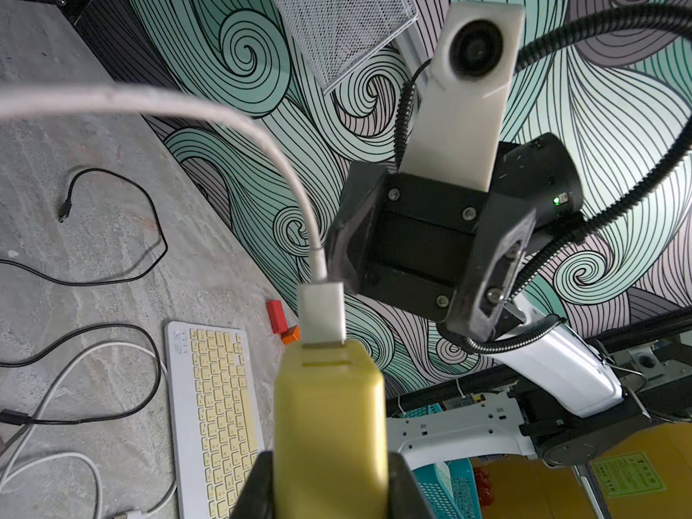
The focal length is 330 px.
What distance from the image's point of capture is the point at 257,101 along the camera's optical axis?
0.594 metres

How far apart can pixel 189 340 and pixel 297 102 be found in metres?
0.408

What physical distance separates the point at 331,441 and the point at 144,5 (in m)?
0.705

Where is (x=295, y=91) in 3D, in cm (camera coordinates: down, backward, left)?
(-26.8, -58.3, 8.9)

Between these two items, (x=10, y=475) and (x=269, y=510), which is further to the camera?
(x=10, y=475)

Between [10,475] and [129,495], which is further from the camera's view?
[129,495]

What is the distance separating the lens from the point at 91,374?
32.7 cm

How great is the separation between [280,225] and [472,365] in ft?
1.830

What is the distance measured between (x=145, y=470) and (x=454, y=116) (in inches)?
16.34

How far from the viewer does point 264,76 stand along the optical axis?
1.891 ft

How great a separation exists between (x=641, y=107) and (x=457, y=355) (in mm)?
543

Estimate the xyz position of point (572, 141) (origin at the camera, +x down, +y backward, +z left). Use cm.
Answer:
(-18.0, -58.3, -36.8)

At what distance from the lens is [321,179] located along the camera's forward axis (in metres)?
0.649

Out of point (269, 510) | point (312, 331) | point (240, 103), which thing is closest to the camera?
point (269, 510)

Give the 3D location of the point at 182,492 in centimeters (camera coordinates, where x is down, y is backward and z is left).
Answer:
(24.1, -34.9, 18.1)

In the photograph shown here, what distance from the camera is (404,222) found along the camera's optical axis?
19.9 centimetres

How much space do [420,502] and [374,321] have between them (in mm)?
729

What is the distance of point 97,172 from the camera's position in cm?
43.2

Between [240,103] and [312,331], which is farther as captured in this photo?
[240,103]

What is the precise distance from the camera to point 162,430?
366 millimetres

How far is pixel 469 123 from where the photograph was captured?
0.600 feet

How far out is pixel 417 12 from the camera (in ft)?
1.595

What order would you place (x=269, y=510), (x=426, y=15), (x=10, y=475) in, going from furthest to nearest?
1. (x=426, y=15)
2. (x=10, y=475)
3. (x=269, y=510)
